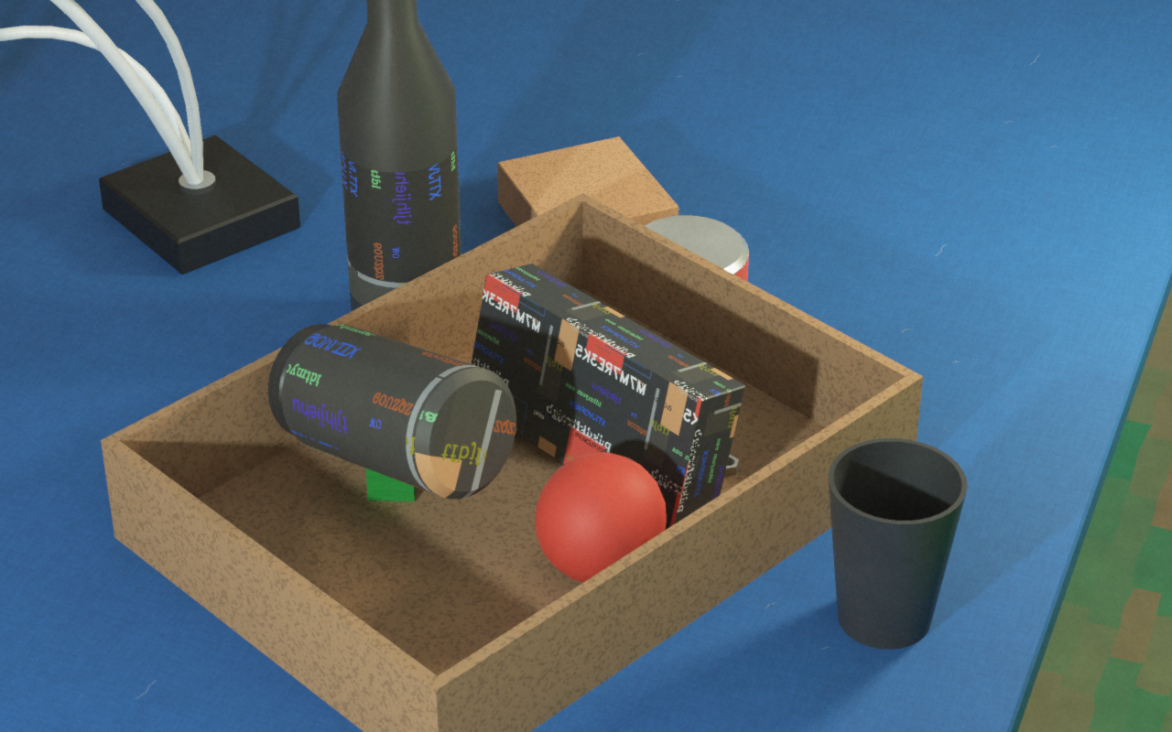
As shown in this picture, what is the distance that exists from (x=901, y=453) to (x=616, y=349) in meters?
0.190

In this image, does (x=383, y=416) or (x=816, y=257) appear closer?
(x=383, y=416)

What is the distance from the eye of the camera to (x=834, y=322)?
5.514 ft

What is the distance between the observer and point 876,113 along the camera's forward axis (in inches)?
75.36

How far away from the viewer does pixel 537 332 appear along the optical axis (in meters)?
1.525

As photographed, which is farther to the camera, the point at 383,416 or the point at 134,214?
the point at 134,214

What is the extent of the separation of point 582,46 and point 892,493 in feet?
2.293

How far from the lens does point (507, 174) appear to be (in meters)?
1.771

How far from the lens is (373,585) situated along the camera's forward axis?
1.452m

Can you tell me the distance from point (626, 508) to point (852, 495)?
13.1 centimetres

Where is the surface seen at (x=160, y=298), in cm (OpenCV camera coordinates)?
(-29.7, -4.7, 170.3)

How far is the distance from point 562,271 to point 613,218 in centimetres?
6.0

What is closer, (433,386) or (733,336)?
(433,386)

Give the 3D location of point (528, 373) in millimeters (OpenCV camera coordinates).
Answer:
(-36, 5, 1537)

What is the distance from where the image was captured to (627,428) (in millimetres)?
1486

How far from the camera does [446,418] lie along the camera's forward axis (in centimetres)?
139.9

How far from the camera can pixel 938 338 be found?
1666 mm

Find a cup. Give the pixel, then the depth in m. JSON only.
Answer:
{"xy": [892, 553], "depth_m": 1.357}
